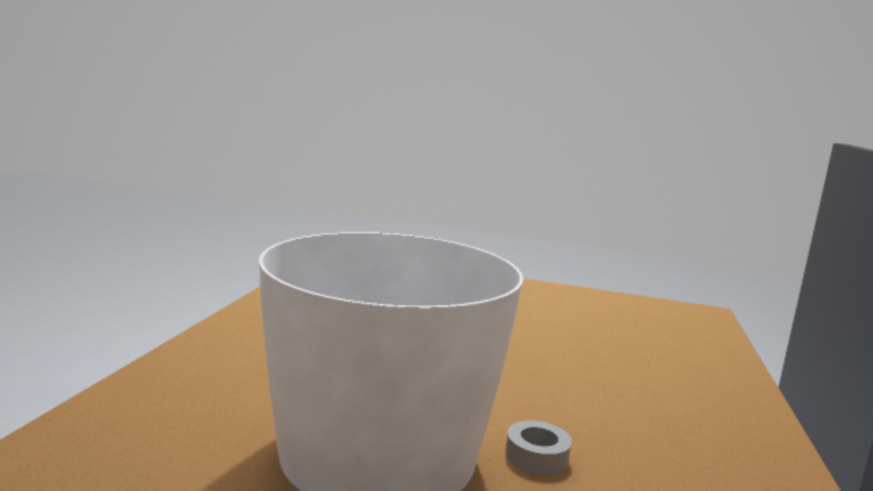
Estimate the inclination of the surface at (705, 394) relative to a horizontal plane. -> approx. 0 degrees
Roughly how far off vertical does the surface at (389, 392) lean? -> approx. 7 degrees
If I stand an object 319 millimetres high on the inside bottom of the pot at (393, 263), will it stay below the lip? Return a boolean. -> false
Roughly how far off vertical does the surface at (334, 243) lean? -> approx. 3 degrees
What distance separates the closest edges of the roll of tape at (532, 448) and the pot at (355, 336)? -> approx. 24 millimetres
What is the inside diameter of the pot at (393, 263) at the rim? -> approx. 194 millimetres
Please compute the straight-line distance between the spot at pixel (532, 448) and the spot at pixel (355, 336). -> approx. 206 millimetres
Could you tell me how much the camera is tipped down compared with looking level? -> approx. 14 degrees
